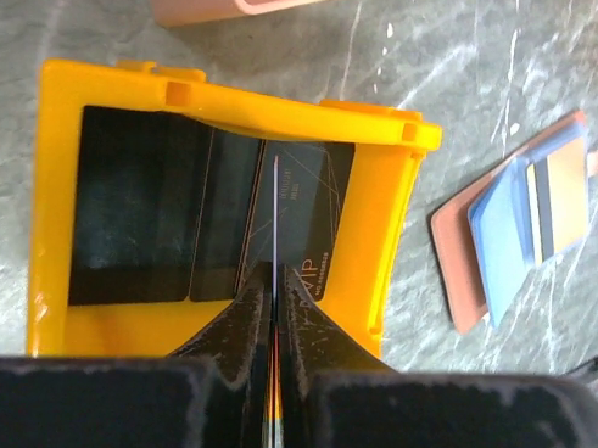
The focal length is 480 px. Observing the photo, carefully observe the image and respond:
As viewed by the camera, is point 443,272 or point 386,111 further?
point 443,272

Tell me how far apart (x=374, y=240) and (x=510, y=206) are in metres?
0.14

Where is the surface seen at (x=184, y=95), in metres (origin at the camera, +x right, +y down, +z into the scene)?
(-0.032, -0.036, 0.131)

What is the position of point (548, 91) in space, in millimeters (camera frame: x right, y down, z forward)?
(173, -92, 334)

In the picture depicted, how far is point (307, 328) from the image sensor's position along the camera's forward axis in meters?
0.09

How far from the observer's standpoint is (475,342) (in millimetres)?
381

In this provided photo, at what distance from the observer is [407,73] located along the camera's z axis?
0.877ft

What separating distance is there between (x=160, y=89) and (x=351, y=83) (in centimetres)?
14.5

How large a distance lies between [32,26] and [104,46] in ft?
0.09

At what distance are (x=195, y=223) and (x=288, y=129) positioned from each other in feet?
0.27

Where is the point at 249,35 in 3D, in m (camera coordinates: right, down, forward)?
(-0.023, -0.086, 0.215)

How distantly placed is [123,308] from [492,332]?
298 mm

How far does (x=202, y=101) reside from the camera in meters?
0.13

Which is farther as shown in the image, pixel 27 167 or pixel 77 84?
pixel 27 167

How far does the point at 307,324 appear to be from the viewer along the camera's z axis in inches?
3.71

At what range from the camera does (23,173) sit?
18.5 centimetres

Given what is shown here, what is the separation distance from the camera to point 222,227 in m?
0.22

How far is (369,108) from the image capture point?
7.01 inches

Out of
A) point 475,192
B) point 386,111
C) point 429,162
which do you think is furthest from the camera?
point 475,192

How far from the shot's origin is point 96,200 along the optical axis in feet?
0.62

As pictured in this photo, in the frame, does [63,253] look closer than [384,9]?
Yes

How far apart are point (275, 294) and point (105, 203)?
10.4cm

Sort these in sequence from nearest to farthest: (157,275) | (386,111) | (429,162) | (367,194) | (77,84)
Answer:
(77,84), (386,111), (157,275), (367,194), (429,162)
